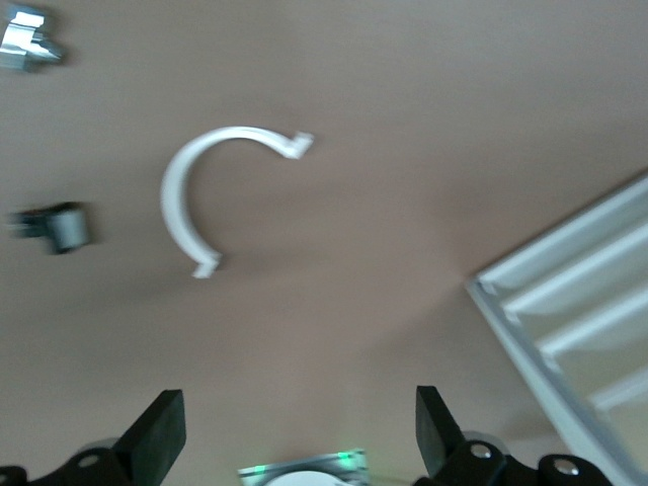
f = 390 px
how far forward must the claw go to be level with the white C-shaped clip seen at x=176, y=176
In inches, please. Around 9.7in
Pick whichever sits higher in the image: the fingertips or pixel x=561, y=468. The fingertips
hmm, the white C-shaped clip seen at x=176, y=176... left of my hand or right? Left
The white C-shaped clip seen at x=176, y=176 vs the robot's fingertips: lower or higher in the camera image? Higher
